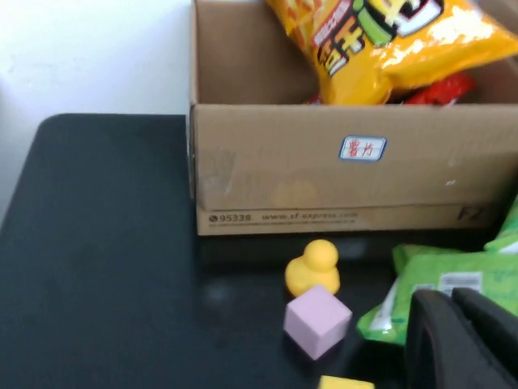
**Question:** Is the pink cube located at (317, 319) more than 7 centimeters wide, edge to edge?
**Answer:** No

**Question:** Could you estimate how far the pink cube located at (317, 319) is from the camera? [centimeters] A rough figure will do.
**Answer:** Approximately 37 centimeters

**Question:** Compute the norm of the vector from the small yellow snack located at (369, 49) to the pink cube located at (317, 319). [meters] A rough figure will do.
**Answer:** Approximately 0.22 meters

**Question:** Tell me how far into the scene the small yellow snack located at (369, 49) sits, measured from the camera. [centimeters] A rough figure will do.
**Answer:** Approximately 40 centimeters

